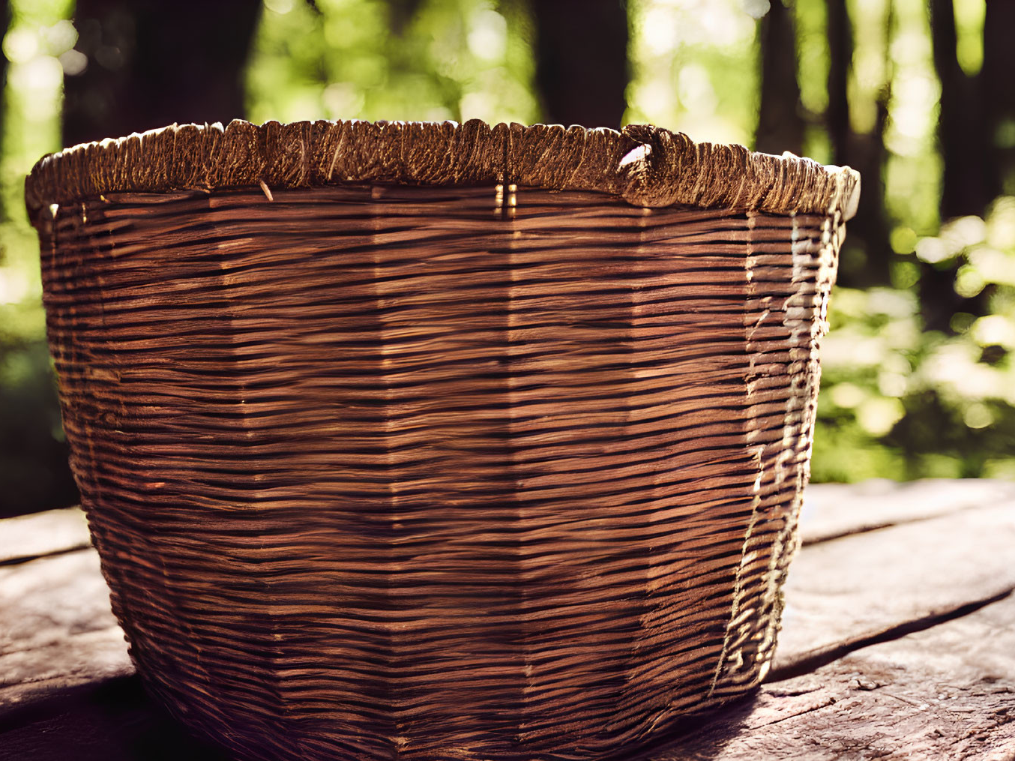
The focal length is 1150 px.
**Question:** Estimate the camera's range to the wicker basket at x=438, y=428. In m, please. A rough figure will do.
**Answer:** 0.45 m.

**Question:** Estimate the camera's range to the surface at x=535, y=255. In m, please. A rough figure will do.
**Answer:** 0.44 m.

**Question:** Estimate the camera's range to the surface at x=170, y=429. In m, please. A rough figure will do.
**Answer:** 0.47 m.

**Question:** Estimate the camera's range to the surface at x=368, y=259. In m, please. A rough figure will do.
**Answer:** 0.43 m.

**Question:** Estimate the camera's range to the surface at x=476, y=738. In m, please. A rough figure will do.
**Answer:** 0.49 m.

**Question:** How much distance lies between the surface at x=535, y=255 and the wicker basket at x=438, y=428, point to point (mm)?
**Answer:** 76 mm.

